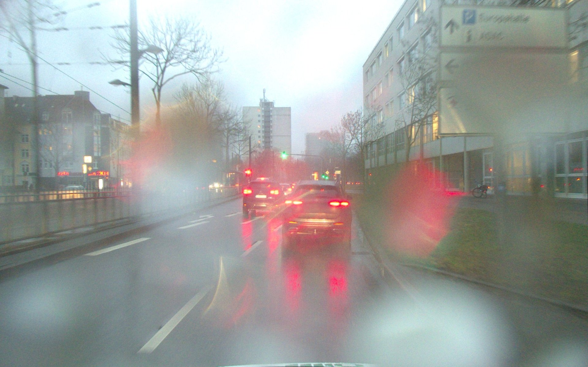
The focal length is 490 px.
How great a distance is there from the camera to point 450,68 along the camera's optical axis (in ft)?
32.7

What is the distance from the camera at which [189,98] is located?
125ft

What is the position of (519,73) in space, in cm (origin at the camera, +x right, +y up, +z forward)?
(445, 205, 995)

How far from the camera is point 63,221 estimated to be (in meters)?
11.4

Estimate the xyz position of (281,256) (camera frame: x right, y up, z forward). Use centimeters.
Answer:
(-42, -178, 1211)

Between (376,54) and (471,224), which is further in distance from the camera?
(471,224)

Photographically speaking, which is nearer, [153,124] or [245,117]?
[153,124]

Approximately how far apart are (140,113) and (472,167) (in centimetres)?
3492

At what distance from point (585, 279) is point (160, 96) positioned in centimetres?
2024

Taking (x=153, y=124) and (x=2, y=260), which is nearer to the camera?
(x=2, y=260)

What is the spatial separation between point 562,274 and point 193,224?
1287cm

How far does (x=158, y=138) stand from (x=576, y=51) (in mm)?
18325

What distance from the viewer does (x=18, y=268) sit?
8.06 metres

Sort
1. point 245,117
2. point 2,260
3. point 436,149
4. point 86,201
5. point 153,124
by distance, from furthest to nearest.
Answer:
point 245,117 > point 153,124 > point 86,201 > point 436,149 > point 2,260

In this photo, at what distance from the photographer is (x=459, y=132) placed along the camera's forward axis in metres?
10.0

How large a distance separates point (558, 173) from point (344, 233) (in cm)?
1584

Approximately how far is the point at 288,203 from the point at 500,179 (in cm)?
1831

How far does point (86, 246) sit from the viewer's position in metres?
10.9

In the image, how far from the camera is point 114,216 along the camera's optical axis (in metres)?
14.9

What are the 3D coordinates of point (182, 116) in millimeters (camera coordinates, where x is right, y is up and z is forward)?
(-8540, 4510, 36500)

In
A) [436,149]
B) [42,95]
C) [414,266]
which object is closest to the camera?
[414,266]

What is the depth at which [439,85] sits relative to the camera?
395 inches

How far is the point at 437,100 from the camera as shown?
1223 cm
